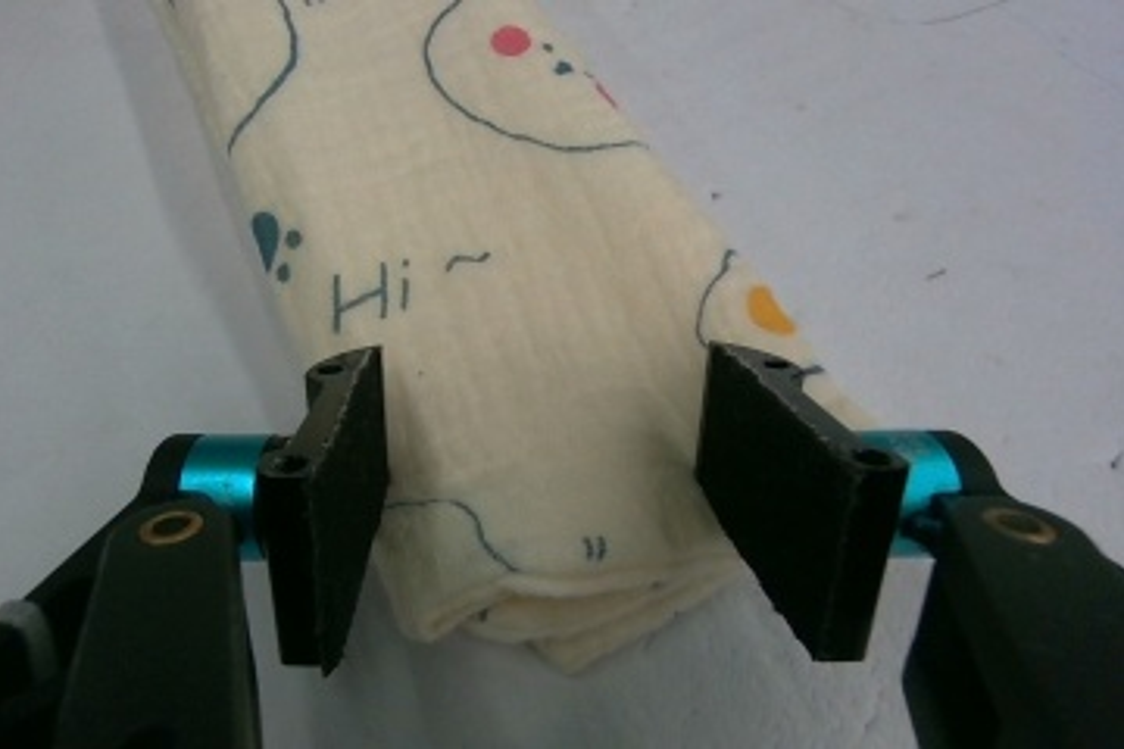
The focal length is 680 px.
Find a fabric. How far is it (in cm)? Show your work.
Location: (482, 235)
Endpoints: (304, 361), (693, 206)
Size in pixels = √((693 - 304)² + (361 - 206)²) = 419 px
Real size ≈ 7.0 cm
Depth = focal length · real size / size in pixels = 680 · 7.0 / 419 = 11.4 cm
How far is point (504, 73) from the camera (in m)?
0.140
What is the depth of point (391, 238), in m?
0.119
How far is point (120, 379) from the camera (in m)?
0.120
